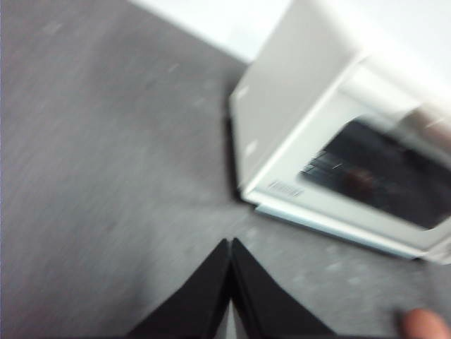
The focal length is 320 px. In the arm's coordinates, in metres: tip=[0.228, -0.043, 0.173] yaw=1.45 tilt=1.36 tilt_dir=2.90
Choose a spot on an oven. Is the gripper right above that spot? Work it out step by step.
Oven: at (332, 133)
Spot straight below the gripper: below the picture
Error right in the picture ≈ 0.104 m
Error up in the picture ≈ 0.179 m
Picture right, in the arm's axes = (cos(yaw), sin(yaw)) = (cos(1.45), sin(1.45)) = (0.121, 0.993)
Picture up, in the arm's axes = (-sin(yaw), cos(yaw)) = (-0.993, 0.121)
Move = error right × picture right + error up × picture up = 0.104 × (0.121, 0.993) + 0.179 × (-0.993, 0.121) = (-0.165, 0.125) m
New position = tip + move = (0.228, -0.043) + (-0.165, 0.125) = (0.063, 0.082) m
Distance to move = √((-0.165)² + 0.125²) = 0.207 m
Lined up (within 0.02 m)? 0.207 ≥ 0.02, so no
